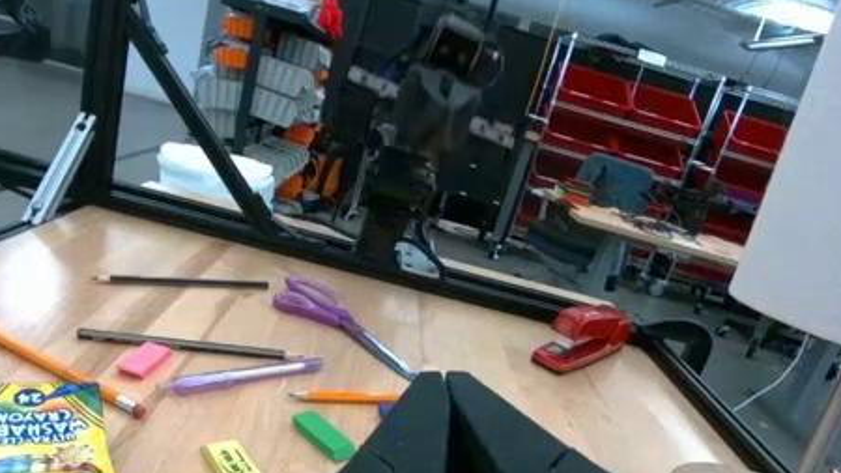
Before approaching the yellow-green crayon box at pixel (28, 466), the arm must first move 0.176 m left and 0.120 m down.
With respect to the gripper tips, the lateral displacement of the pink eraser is 0.182 m left.
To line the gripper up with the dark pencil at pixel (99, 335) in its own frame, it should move 0.223 m left and 0.135 m down.
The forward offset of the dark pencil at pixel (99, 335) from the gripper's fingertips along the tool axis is 0.314 m.
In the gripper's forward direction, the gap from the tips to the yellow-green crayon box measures 0.138 m.
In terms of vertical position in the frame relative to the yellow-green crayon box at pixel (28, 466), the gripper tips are further up.
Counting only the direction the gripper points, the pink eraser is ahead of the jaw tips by 0.292 m.
